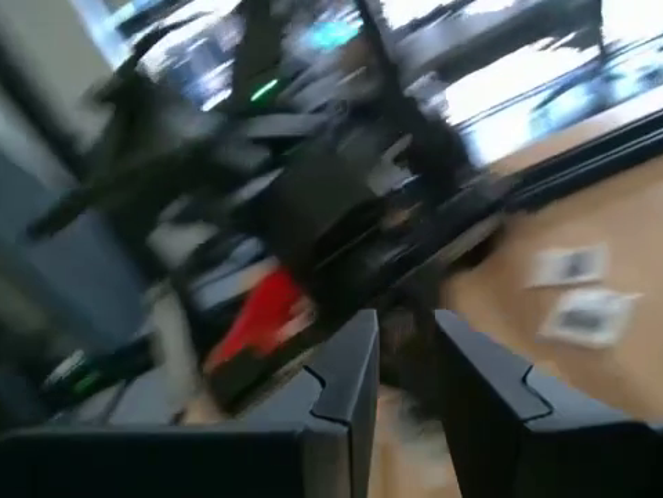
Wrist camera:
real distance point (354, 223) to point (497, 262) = 0.308 metres
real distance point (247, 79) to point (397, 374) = 0.205 metres
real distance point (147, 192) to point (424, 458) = 0.252 metres
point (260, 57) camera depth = 0.296 metres
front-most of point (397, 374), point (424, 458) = point (397, 374)
